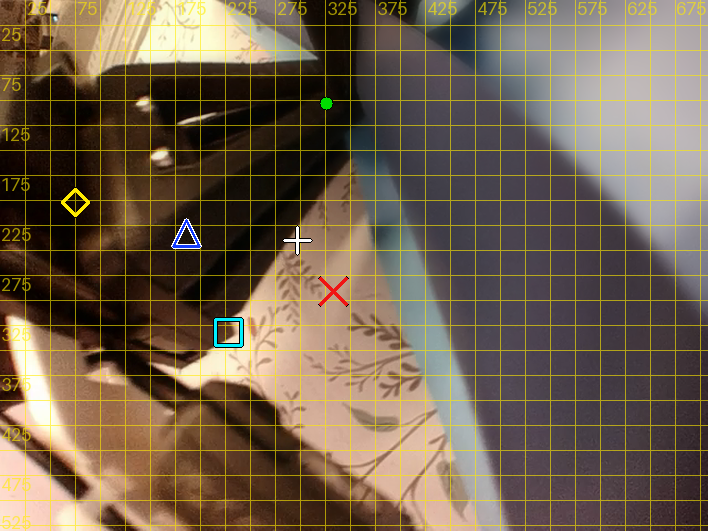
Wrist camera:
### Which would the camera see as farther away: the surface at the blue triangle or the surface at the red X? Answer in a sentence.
Of the surface at the blue triangle and the surface at the red X, the one sitting further away is the surface at the red X.

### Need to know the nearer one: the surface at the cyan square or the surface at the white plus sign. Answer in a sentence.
Comparing the surface at the cyan square and the surface at the white plus sign, the smaller distance from the camera belongs to the surface at the cyan square.

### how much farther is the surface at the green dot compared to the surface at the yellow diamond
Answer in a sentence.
Measured from the camera, the surface at the green dot sits behind the surface at the yellow diamond by 2.8 centimeters.

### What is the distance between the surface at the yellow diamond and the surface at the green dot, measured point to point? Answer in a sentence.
Measured point to point, the surface at the yellow diamond and the surface at the green dot are 6.5 centimeters apart.

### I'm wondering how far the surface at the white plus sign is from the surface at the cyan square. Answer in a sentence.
The distance of the surface at the cyan square from the surface at the white plus sign is about 5.5 centimeters.

